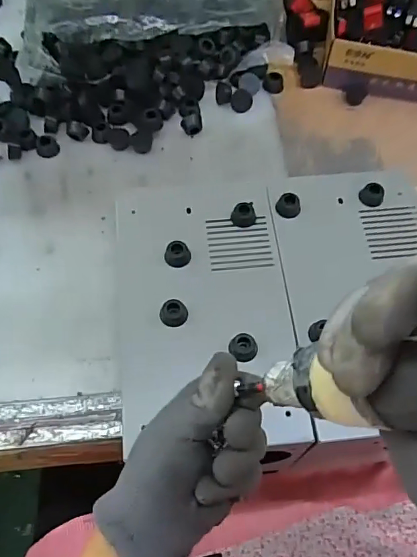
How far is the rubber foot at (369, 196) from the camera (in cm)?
47.9
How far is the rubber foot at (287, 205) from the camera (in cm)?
46.7
